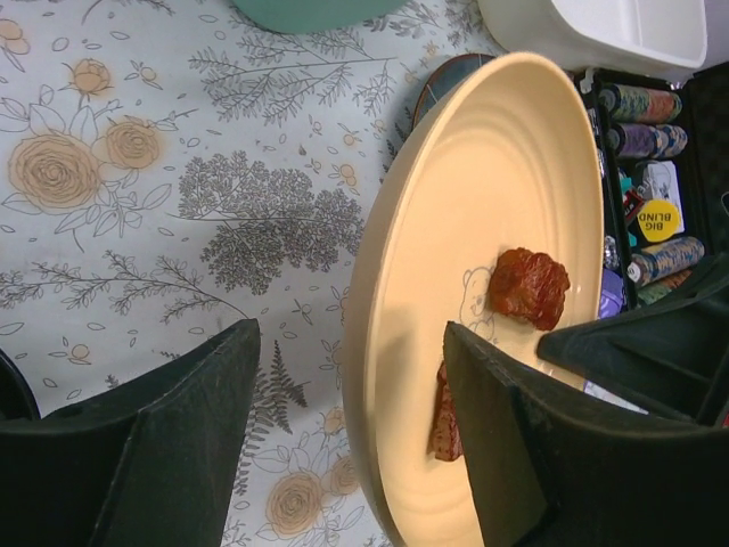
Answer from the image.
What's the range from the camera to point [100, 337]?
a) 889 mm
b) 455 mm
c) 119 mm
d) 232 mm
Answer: d
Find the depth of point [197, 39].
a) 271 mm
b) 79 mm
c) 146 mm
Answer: a
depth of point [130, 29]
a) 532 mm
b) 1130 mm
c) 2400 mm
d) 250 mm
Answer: d
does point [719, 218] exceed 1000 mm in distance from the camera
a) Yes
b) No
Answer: b
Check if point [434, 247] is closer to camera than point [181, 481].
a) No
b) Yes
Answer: a
